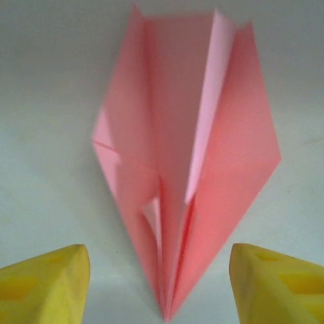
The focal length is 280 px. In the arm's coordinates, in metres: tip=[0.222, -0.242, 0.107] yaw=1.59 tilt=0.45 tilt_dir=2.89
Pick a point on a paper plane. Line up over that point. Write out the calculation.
Paper plane: pixel (189, 163)
Going straight down, the gripper lands at: (143, 212)
Offset right in the picture ≈ 0.028 m
Offset up in the picture ≈ 0.029 m
Picture right, in the arm's axes = (cos(yaw), sin(yaw)) = (cos(1.59), sin(1.59)) = (-0.019, 1.000)
Picture up, in the arm's axes = (-sin(yaw), cos(yaw)) = (-1.000, -0.019)
Move = offset right × picture right + offset up × picture up = 0.028 × (-0.019, 1.000) + 0.029 × (-1.000, -0.019) = (-0.030, 0.027) m
Target = tip + move = (0.222, -0.242) + (-0.030, 0.027) = (0.192, -0.215) m
Distance to move = √((-0.030)² + 0.027²) = 0.040 m
Already lined up (within 0.02 m)? 0.040 ≥ 0.02, so no
